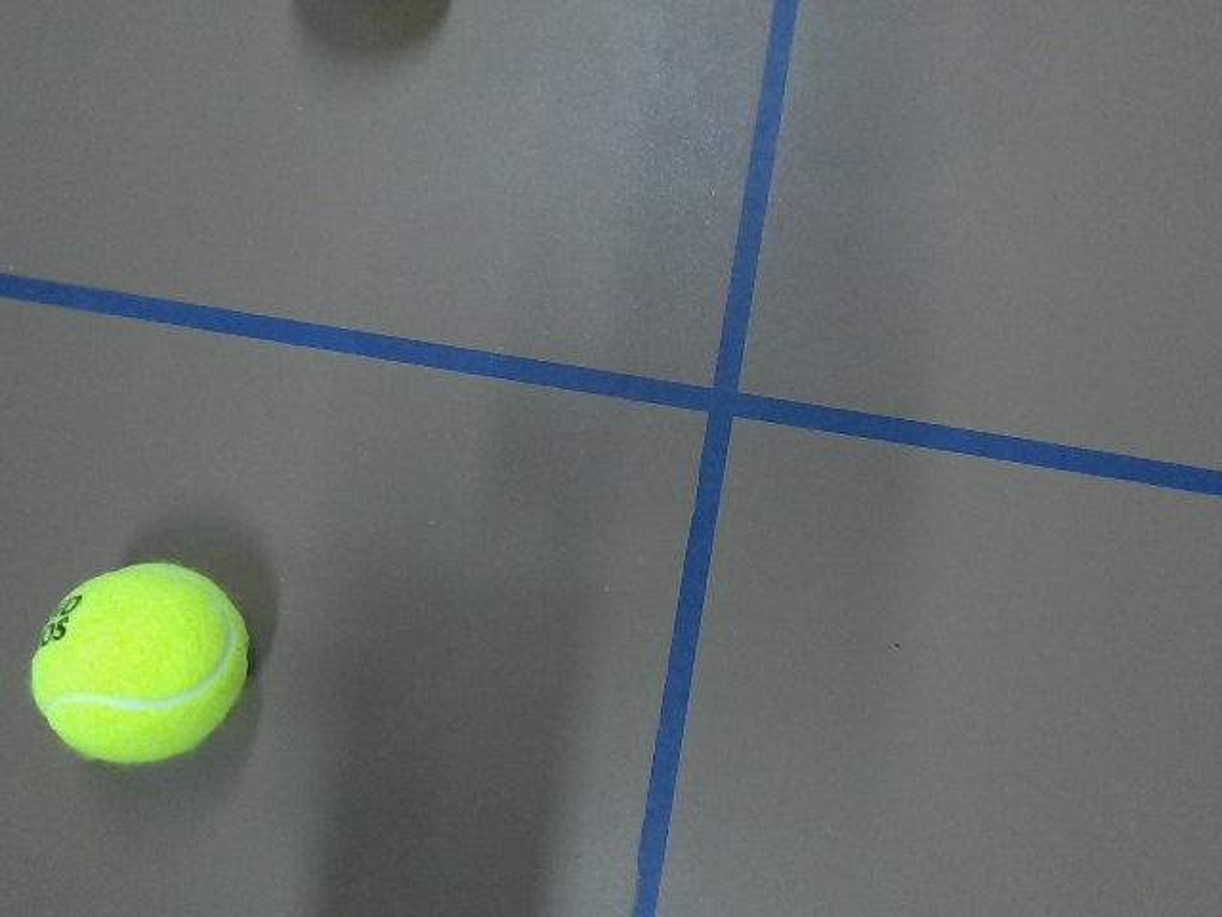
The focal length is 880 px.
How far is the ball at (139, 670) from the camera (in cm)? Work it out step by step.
Real span ≈ 6.7 cm
Edge pixels: (139, 564), (139, 763)
Span in pixels = 763 − 564 = 199 px
Depth = focal length × real span ÷ span in pixels = 880 × 6.7 ÷ 199 = 29.6 cm
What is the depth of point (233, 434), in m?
0.363
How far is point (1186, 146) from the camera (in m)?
0.369
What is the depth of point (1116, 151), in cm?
36.9
